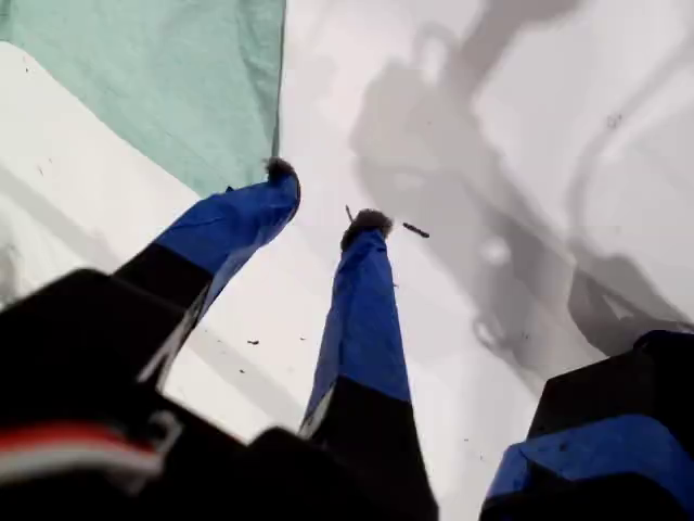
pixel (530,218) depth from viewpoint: 23.0 centimetres
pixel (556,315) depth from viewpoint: 23.8 centimetres
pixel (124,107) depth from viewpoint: 34.7 centimetres
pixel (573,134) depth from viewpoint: 21.1 centimetres
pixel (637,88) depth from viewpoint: 19.5 centimetres
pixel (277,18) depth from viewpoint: 26.4 centimetres
